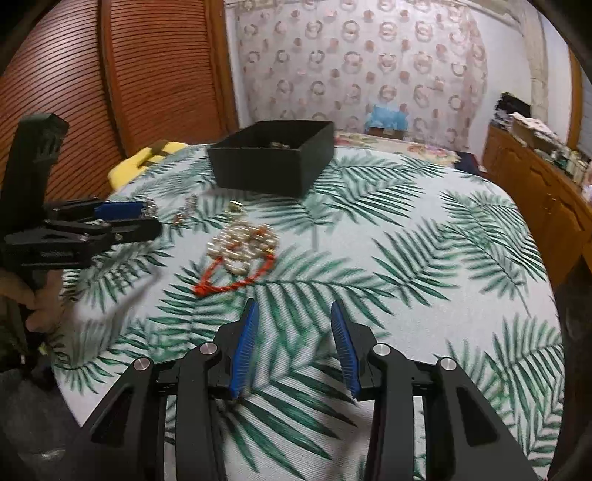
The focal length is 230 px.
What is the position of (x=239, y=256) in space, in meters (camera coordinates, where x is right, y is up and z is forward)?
(-0.045, -0.006, 0.184)

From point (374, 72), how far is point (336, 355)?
214.9 centimetres

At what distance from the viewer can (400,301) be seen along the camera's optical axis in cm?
14.2

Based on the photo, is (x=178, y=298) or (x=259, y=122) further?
(x=259, y=122)

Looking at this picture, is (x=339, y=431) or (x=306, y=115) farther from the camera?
(x=306, y=115)

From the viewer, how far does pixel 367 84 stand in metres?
1.53

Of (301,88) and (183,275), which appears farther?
(301,88)

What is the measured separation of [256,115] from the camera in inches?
81.27

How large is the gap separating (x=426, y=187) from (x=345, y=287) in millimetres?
188

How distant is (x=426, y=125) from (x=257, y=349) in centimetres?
216.5

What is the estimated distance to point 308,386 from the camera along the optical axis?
0.362 feet

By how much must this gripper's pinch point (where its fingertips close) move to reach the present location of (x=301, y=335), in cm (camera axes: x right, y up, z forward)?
(0.3, -1.6, 0.5)

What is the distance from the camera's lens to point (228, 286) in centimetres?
16.3

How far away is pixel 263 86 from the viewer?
181.4 cm

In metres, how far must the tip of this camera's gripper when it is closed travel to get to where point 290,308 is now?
0.02

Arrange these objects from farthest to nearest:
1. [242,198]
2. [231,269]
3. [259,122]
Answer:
[259,122] > [242,198] > [231,269]

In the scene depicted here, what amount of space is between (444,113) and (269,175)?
205.4 centimetres

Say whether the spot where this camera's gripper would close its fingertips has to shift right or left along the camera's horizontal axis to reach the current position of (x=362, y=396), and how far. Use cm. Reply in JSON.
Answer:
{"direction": "right", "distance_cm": 2.1}

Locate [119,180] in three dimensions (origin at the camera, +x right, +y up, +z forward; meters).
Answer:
(-0.535, 0.213, 0.520)

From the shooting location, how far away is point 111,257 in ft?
0.67

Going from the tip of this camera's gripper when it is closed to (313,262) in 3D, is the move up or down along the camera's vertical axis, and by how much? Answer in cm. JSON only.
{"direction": "up", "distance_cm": 2.7}

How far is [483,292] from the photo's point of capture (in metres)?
0.13

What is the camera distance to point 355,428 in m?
0.09

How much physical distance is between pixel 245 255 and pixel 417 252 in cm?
14.4

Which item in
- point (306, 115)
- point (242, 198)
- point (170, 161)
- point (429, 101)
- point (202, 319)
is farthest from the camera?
point (306, 115)

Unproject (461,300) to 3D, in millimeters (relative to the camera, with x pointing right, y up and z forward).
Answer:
(124, -38, 133)

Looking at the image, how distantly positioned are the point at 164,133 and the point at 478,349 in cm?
124.9
